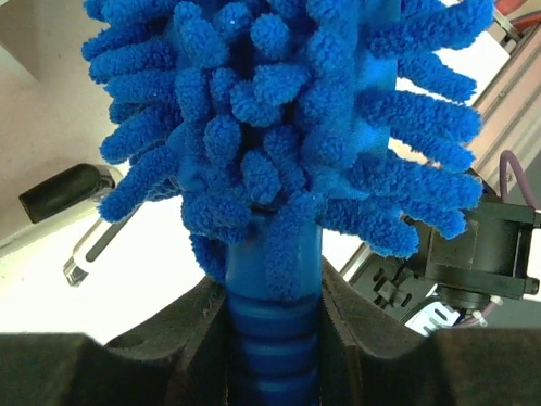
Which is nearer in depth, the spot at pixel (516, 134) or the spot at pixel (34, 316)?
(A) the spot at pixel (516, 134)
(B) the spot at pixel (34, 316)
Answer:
B
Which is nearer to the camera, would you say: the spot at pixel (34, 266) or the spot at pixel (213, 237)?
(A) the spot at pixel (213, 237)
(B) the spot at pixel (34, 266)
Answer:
A
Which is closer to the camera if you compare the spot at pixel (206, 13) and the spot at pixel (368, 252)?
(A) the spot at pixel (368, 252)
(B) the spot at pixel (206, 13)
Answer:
B
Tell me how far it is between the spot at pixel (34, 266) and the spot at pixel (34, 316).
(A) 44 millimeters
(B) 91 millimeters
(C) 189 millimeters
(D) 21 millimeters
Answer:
A
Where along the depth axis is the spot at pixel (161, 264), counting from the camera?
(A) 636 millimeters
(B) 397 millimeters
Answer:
B
